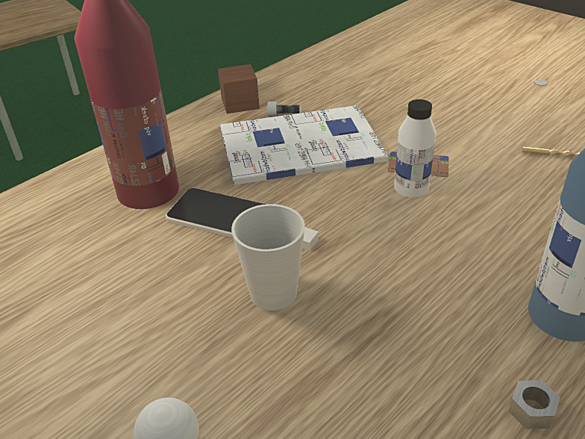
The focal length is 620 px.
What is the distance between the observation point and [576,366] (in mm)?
621

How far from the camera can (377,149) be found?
92.3cm

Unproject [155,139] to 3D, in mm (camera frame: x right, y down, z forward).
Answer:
(-176, -103, 795)

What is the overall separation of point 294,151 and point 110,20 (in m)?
0.334

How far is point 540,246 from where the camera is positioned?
0.761 meters

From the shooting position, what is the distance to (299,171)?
2.930 feet

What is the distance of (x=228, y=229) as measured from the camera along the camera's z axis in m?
0.794

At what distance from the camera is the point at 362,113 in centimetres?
100.8

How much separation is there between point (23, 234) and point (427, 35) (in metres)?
0.872

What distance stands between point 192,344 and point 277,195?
27.4 centimetres

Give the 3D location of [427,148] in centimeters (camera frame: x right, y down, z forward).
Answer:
(17.6, -9.1, 80.0)

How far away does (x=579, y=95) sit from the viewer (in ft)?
3.444

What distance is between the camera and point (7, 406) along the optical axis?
0.609m

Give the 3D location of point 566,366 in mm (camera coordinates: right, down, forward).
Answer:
(276, 148, 621)

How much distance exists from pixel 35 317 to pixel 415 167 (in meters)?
0.502

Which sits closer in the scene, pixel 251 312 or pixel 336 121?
pixel 251 312

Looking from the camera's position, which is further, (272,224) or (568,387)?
(272,224)

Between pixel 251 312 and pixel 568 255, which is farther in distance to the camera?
pixel 251 312

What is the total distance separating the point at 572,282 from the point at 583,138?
42.9 cm

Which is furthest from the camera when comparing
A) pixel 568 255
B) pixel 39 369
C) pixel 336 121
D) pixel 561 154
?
pixel 336 121

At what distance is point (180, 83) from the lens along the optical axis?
9.426 ft

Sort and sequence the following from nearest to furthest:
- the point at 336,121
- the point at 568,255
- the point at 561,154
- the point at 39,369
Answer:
the point at 568,255 → the point at 39,369 → the point at 561,154 → the point at 336,121

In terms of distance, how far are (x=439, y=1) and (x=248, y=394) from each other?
1110mm
